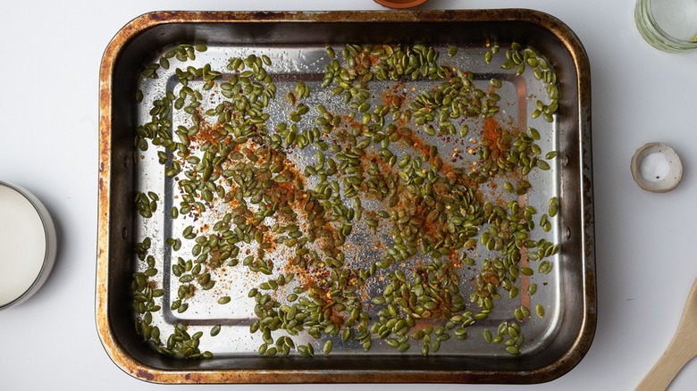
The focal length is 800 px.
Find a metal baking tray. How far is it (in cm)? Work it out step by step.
Pixel: (364, 245)
Edges: (99, 205), (589, 195)
Apparent size = sqrt((589 - 99)^2 + (205 - 195)^2) = 490 px
Real size: about 39.5 cm
Depth = focal length * real size / apparent size = 800 * 39.5 / 490 = 64.5 cm
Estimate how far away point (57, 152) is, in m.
0.652
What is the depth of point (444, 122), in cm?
64.5
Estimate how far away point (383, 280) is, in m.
0.645
